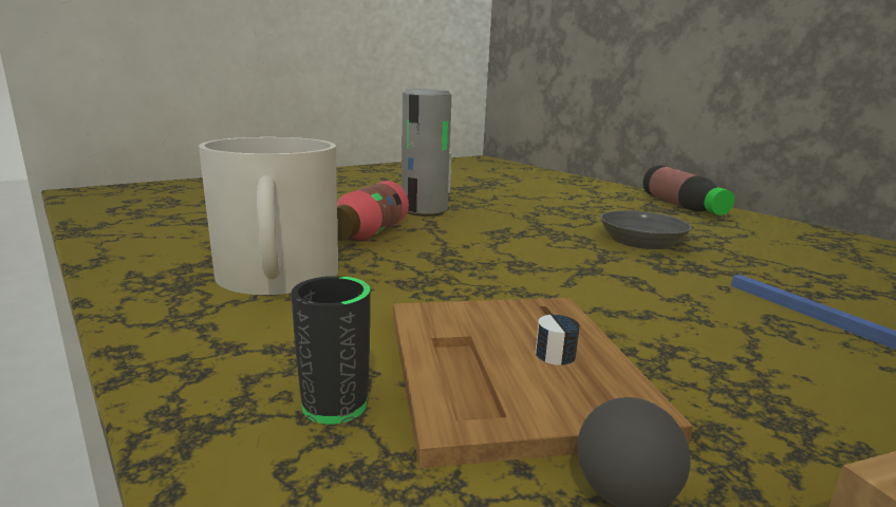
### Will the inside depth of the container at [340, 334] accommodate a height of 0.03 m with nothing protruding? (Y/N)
Y

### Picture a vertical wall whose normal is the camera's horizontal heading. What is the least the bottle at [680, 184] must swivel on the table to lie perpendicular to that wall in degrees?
roughly 14 deg

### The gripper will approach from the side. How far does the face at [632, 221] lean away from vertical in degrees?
roughly 36 deg

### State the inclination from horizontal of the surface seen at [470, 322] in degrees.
roughly 0 deg

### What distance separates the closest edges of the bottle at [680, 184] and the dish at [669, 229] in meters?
roughly 0.10 m

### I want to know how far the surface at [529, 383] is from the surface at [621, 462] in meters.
roughly 0.08 m

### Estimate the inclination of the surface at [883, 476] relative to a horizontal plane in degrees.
roughly 0 deg

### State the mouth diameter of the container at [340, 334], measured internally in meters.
roughly 0.03 m

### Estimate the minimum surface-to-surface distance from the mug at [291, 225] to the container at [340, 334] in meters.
roughly 0.09 m

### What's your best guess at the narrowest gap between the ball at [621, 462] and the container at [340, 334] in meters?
roughly 0.10 m

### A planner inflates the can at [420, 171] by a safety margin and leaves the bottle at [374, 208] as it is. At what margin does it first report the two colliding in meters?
roughly 0.04 m

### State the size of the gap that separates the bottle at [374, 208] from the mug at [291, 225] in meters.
roughly 0.02 m

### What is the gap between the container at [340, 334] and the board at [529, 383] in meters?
roughly 0.02 m

